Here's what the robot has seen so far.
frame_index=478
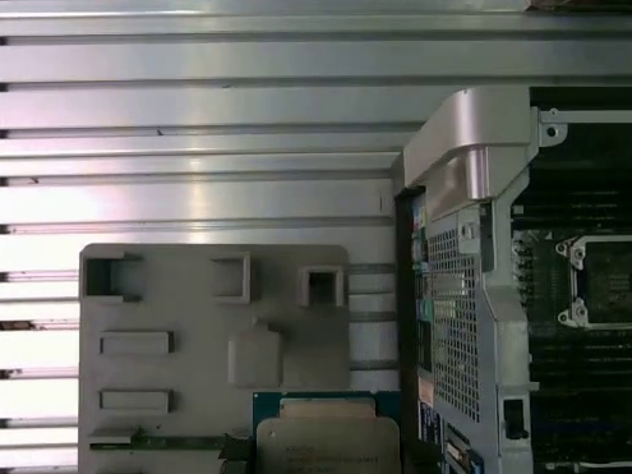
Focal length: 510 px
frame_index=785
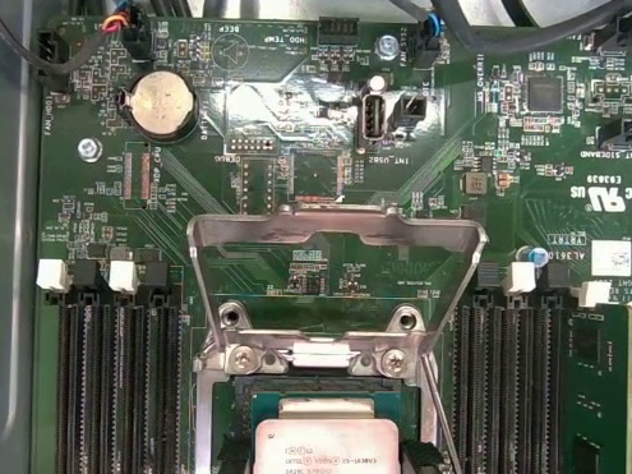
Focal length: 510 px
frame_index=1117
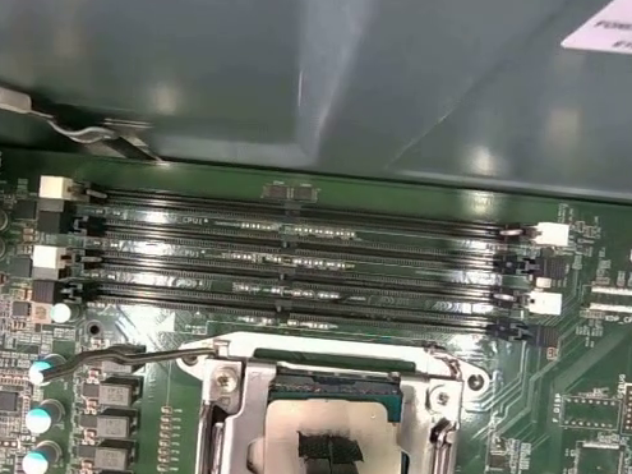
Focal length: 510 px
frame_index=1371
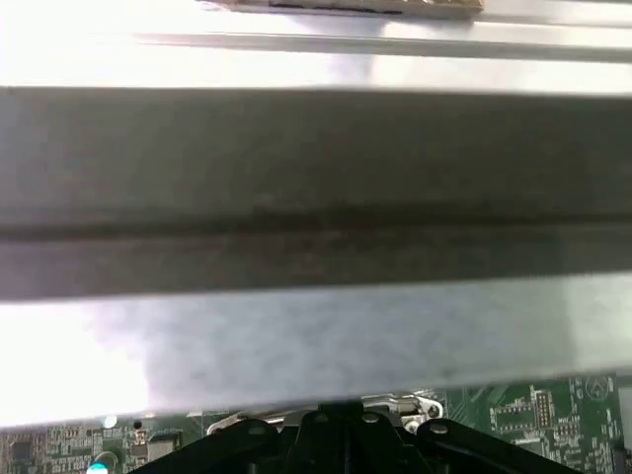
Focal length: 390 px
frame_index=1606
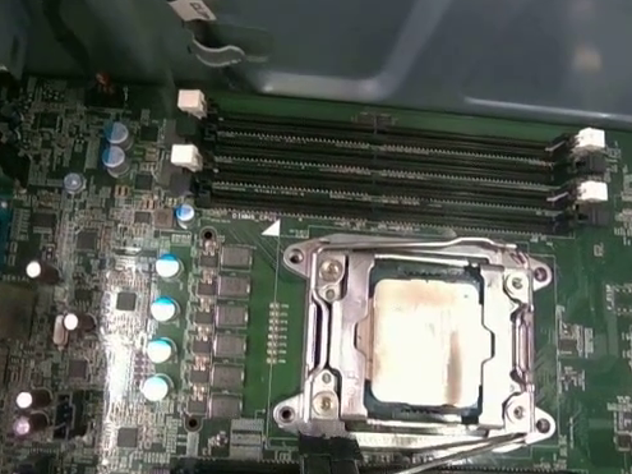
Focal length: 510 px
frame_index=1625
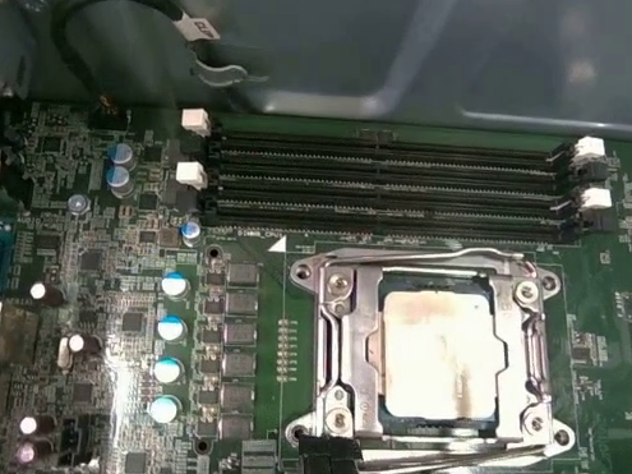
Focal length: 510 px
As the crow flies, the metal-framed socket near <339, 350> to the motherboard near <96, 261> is 9.2 centimetres.
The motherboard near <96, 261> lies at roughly 17.7 centimetres from the camera.
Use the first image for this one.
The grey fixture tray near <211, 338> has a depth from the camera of 40.3 centimetres.
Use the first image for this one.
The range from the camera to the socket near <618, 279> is 41.3 centimetres.
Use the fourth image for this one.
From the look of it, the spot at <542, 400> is 18.4 centimetres from the camera.
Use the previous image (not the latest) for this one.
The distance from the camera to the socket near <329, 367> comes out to 17.5 centimetres.
